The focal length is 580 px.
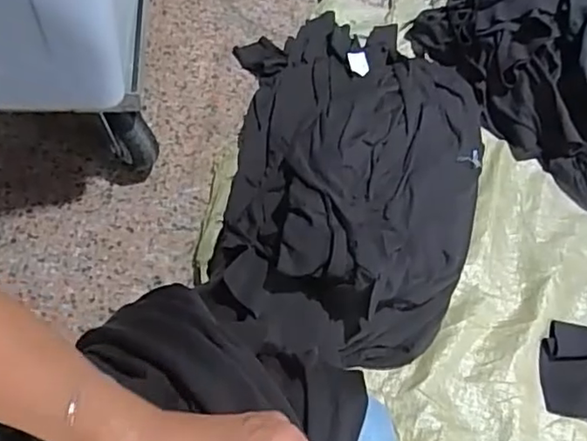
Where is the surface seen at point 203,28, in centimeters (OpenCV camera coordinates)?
(-19.7, -42.2, 128.0)

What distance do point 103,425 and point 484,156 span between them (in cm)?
96.9

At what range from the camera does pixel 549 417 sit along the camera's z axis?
0.862 meters

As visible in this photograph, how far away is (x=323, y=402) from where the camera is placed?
17.94 inches

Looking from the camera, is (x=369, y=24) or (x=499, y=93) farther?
(x=369, y=24)

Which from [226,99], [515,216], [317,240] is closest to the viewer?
[317,240]

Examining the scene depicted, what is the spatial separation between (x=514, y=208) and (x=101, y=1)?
0.807 meters

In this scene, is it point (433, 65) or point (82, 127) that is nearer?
point (82, 127)

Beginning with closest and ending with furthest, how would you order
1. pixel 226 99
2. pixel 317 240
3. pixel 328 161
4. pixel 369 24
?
pixel 317 240, pixel 328 161, pixel 226 99, pixel 369 24

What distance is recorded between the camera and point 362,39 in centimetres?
126.2

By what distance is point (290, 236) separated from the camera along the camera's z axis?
0.854m

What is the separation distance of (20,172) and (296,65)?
0.561 meters

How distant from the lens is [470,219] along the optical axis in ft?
3.339

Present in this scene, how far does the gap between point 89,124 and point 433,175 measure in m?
0.634

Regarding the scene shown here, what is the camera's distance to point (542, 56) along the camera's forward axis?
3.624 feet

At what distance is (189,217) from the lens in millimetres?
1009

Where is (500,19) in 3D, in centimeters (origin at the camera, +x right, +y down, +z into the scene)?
(40.8, -39.6, 115.0)

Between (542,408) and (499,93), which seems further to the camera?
(499,93)

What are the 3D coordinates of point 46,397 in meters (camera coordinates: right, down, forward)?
(-0.132, 0.095, 0.311)

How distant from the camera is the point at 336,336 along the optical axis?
876 millimetres

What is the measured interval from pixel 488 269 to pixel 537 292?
0.086 meters

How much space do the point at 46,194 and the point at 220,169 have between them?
0.308 metres

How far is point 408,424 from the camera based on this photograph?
0.836 m
